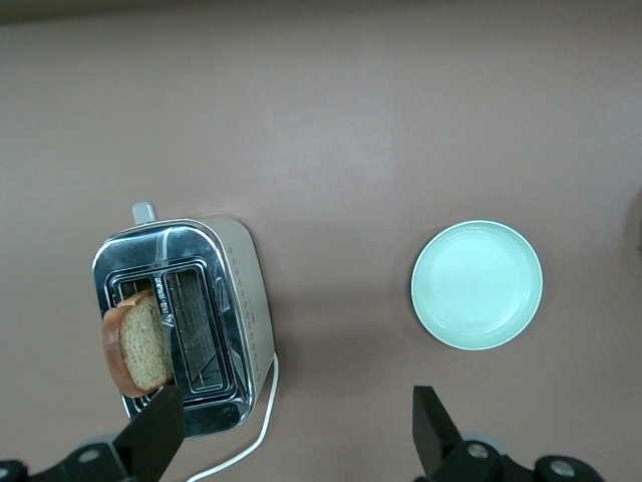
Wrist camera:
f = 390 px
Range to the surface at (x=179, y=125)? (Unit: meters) 0.588
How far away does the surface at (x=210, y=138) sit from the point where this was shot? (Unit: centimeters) 59.0
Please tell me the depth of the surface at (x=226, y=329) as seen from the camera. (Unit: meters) 0.432
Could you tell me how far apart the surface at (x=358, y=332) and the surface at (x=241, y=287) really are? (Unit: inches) 9.3
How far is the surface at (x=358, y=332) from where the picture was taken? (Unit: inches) 24.3
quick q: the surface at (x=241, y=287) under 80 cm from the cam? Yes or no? Yes
